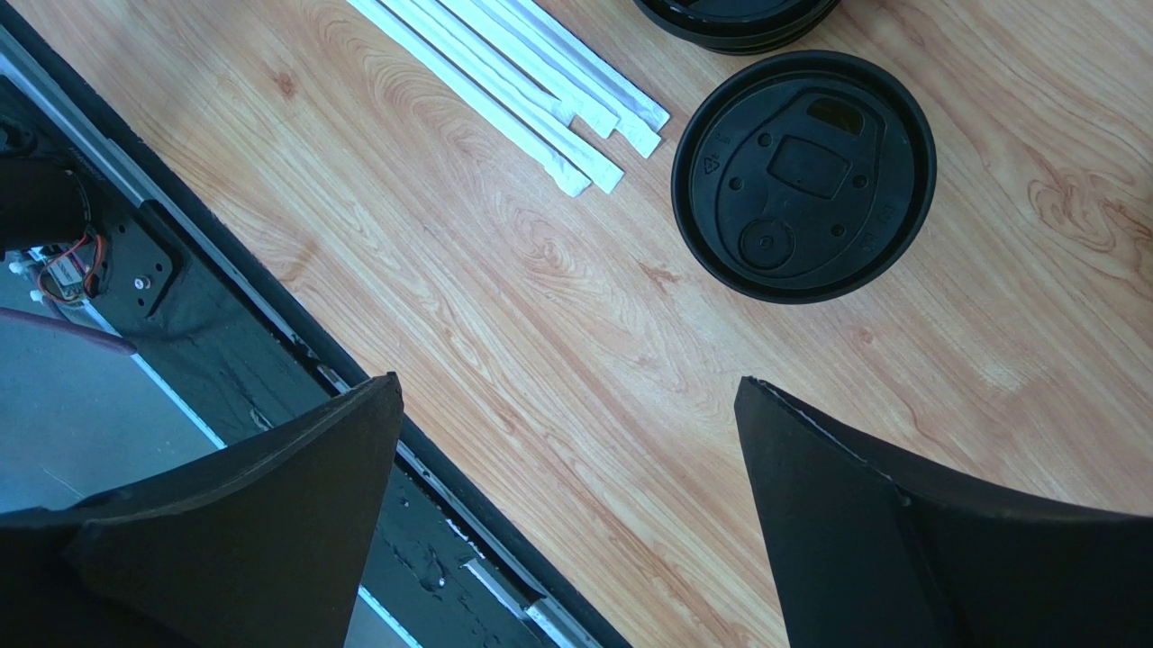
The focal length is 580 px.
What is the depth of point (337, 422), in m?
0.11
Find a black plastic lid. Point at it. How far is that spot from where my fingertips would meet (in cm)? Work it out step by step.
Where the fingertips would meet: at (566, 388), depth ≈ 14.9 cm
Black plastic lid: at (806, 156), depth ≈ 19.6 cm
Forward = object depth - fingertip depth = 19.6 - 14.9 = 4.7 cm
Right of the fingertips ≈ 8.1 cm
Down from the fingertips ≈ -7.3 cm
Distance = √(forward² + right² + down²) = √(4.7² + 8.1² + (-7.3)²) = 11.9 cm
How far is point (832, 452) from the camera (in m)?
0.10
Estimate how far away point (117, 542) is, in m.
0.06
